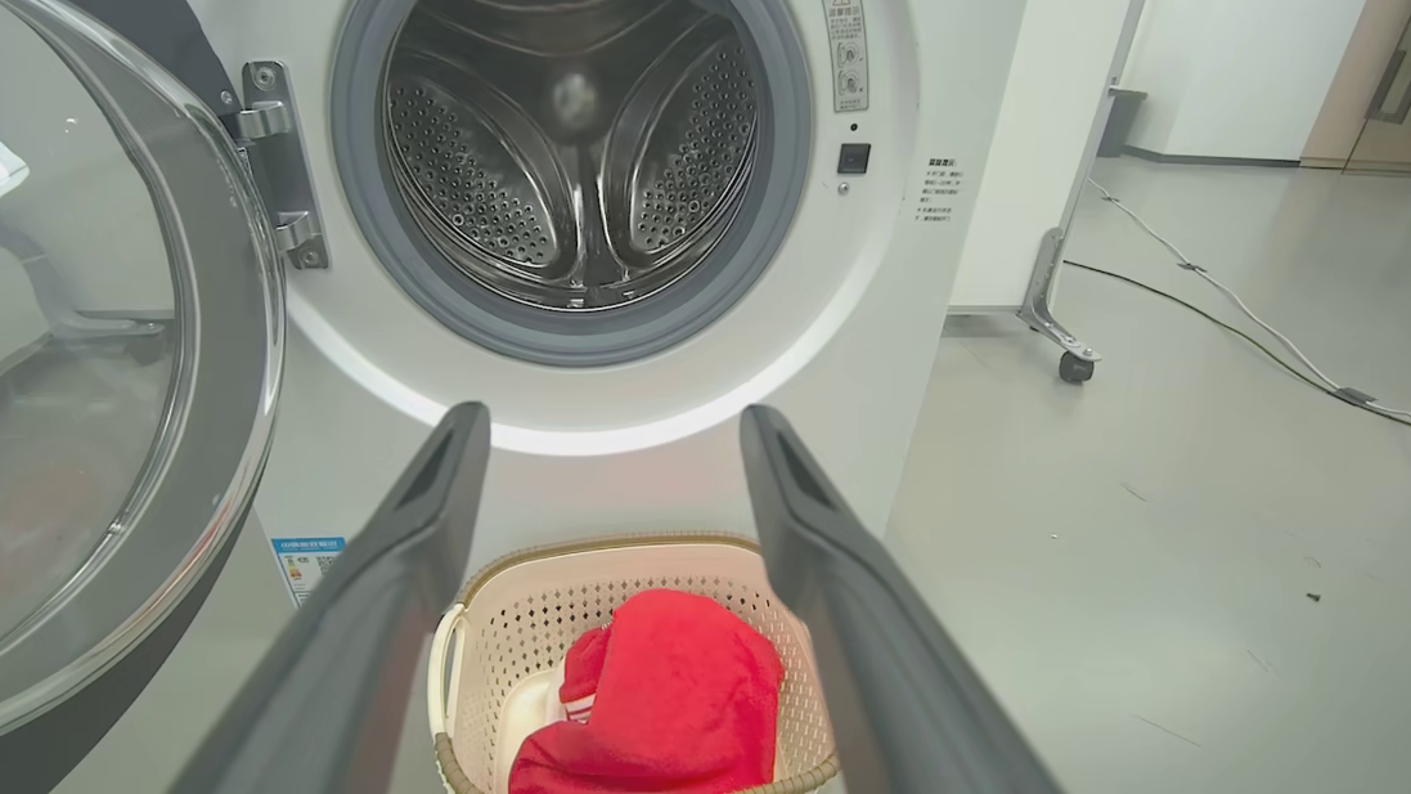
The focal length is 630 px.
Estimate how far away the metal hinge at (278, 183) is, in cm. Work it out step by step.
True size ~ 13.1 cm
Endpoints: (252, 62), (297, 266)
Size in pixels = sqrt((297 - 252)**2 + (266 - 62)**2) = 209 px
Distance from the camera = focal length * true size / size in pixels = 630 * 13.1 / 209 = 39.5 cm
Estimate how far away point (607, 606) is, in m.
0.562
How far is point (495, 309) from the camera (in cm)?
46.8
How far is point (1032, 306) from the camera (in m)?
1.137
